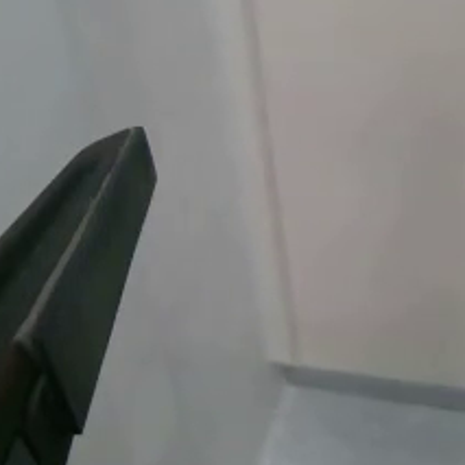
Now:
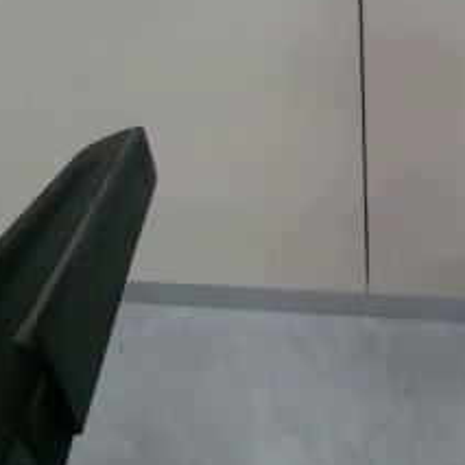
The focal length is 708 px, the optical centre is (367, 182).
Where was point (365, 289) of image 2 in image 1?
out of view
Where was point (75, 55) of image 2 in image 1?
[427, 189]
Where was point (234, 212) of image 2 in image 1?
out of view
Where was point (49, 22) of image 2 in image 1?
[414, 163]
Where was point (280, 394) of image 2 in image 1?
out of view
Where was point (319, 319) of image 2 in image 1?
out of view
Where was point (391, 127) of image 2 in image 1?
out of view
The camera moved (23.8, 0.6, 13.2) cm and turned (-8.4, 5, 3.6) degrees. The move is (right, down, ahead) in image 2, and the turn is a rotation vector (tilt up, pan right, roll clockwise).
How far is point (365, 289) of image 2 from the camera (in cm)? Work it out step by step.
Same point in image 1: out of view, so can't triangulate
Depth: about 77.1 cm
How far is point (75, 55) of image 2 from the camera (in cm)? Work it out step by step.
Same point in image 1: (427, 189)
Lens distortion: small
With the camera's turn undone = (427, 189) rotated by (8.4, -5, -3.6) degrees = (362, 83)
Disparity in x = 362 - 75 = 287 px
Pixels from centre = 362 - 367 = -5 px
Depth = (focal length * move right - pixels from centre * move ahead) / disparity = (708 * 23.8 - (-5) * 13.2) / 287 = (16850.4 - (-66)) / 287 = 16916.4 / 287 = 58.9 cm
